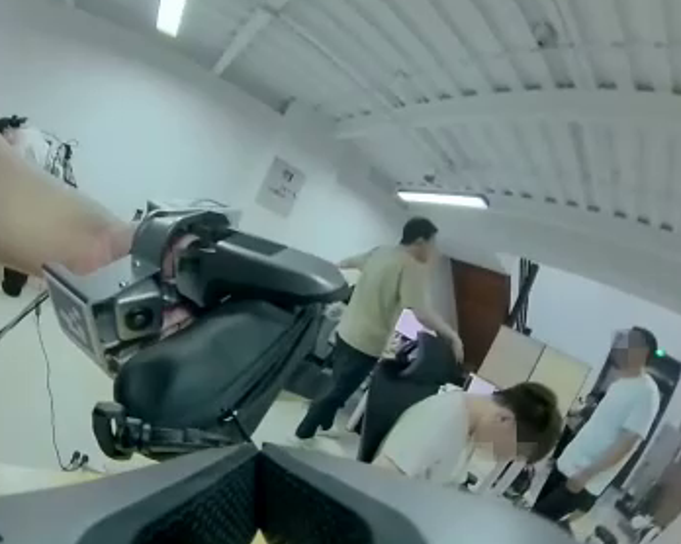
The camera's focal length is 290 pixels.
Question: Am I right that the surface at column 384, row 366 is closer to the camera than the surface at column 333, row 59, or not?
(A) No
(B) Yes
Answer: B

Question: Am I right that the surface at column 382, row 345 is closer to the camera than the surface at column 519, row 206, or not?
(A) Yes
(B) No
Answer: A

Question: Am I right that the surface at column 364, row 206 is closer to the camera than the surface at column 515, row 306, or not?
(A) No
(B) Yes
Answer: B

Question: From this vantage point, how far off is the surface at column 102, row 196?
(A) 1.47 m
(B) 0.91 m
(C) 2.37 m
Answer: C

